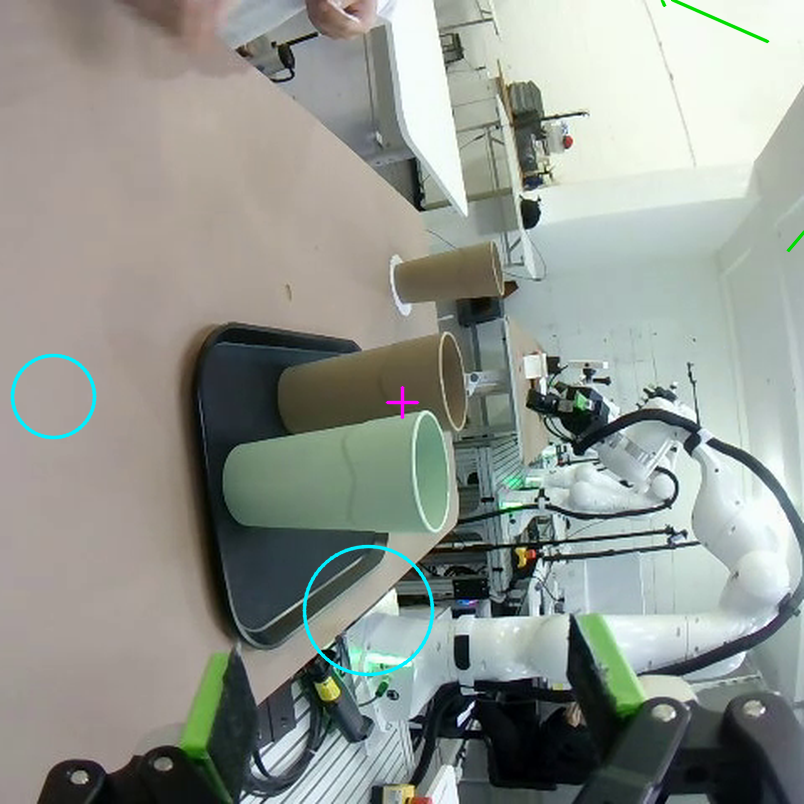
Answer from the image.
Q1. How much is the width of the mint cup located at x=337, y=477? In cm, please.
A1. 7.1 cm

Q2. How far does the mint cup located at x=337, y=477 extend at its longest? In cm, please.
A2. 17.1 cm

